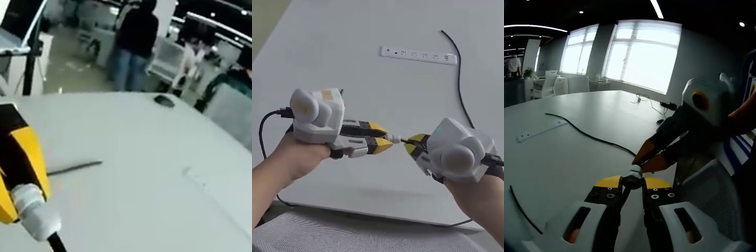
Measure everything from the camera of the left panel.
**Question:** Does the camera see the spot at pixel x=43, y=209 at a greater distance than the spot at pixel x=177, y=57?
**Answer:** no

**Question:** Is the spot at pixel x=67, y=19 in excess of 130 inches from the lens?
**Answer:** yes

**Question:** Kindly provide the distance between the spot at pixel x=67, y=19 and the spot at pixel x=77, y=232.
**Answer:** approx. 214.5 inches

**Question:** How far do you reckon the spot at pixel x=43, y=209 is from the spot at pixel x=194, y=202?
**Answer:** approx. 17.3 inches

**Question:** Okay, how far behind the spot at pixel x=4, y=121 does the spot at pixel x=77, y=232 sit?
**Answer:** approx. 7.1 inches

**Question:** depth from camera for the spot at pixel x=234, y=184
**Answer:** approx. 24.3 inches

